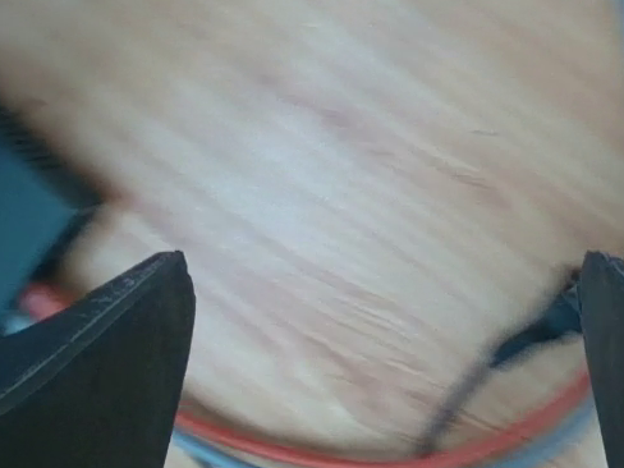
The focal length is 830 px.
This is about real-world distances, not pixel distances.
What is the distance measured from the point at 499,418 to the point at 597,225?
0.081 m

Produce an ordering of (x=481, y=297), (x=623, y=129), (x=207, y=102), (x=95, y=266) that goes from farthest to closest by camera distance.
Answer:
1. (x=95, y=266)
2. (x=207, y=102)
3. (x=481, y=297)
4. (x=623, y=129)

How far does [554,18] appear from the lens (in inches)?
10.98

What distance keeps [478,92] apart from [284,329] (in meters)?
0.118

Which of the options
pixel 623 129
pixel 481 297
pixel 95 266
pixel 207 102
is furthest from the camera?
pixel 95 266

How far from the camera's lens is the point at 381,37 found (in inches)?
11.79

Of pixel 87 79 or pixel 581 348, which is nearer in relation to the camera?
pixel 581 348

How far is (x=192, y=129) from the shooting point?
32.9cm

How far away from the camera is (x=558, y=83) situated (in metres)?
0.282

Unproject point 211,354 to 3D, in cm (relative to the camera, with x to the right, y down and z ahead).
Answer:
(-3.9, 4.8, 34.0)

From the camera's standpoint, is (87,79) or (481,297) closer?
(481,297)

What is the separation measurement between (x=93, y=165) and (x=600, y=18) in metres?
0.206

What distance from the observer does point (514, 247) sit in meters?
0.295

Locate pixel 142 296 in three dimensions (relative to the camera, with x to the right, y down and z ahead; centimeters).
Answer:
(-2.5, 0.9, 12.6)

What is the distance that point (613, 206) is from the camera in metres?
0.282

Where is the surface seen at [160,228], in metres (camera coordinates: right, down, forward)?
(-0.060, -0.003, 0.339)

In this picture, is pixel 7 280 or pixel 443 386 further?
pixel 7 280

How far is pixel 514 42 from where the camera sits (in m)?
0.284

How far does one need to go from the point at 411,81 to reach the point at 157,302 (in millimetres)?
189

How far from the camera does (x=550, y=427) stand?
0.299 metres

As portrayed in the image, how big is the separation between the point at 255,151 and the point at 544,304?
0.405 ft

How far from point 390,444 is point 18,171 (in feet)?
0.579

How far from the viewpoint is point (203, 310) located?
0.338 metres
